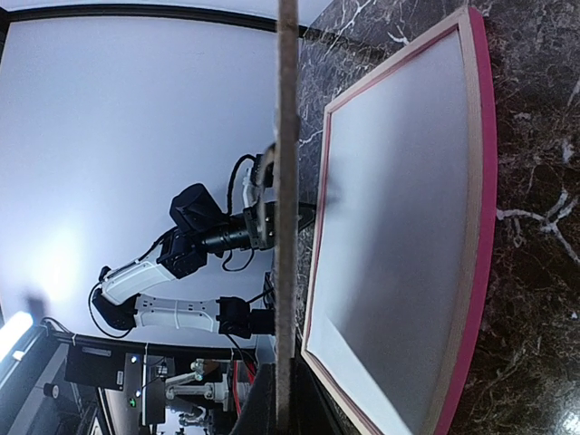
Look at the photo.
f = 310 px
**Question:** How far from the camera would you say the spot at (474, 58) is? Measure in inches.
**Answer:** 7.9 inches

**Question:** Order the spot at (478, 26) and the spot at (415, 243) by distance to the camera: which is closest?
**Answer:** the spot at (478, 26)

**Question:** Answer this for the image: the spot at (230, 111) closer to the camera than the spot at (480, 188)? Answer yes or no.
**Answer:** no

**Question:** Measure the spot at (415, 243) to the spot at (478, 26), straight line. Measure in inches.
**Answer:** 8.4 inches

**Question:** how about the spot at (498, 294), is it farther than 3.4 inches from the camera
Answer yes or no.
**Answer:** yes

**Question:** How much distance separates the camera from the spot at (305, 241)? Measure in inches.
**Answer:** 23.8 inches

